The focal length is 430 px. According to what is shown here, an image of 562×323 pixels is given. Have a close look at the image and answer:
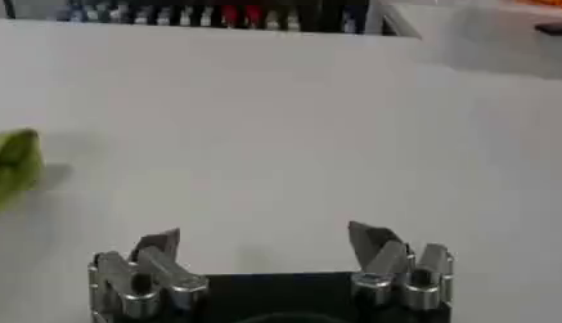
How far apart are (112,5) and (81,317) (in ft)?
4.540

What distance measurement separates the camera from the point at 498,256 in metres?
0.299

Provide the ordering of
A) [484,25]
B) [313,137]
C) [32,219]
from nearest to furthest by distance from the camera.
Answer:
[32,219]
[313,137]
[484,25]

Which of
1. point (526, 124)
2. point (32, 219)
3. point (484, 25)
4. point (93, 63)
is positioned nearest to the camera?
point (32, 219)

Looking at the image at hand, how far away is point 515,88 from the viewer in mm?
541

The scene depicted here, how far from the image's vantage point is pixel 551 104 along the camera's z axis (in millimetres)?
507

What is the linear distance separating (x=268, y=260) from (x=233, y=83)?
10.84 inches

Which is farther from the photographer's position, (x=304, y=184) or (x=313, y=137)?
(x=313, y=137)

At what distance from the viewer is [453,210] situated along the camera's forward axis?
33.7 cm

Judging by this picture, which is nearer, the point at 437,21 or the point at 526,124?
the point at 526,124

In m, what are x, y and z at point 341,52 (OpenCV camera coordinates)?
(0.086, -0.156, 0.610)

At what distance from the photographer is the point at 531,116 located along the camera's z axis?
0.478 metres

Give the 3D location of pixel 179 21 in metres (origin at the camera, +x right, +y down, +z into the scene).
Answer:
(-0.337, -0.462, 1.374)

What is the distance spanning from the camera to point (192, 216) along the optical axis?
310mm

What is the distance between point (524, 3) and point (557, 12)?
74 mm

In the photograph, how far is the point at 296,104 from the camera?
0.468 m

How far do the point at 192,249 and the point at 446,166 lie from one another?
235 millimetres

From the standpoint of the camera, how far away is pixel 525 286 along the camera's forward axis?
0.917 feet

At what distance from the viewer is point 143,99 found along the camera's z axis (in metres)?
0.455

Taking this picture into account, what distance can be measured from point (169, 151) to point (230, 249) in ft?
0.431

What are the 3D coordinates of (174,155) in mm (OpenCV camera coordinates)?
(-95, -6, 373)

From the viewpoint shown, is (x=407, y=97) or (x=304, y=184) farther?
(x=407, y=97)

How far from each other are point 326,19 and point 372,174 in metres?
0.996
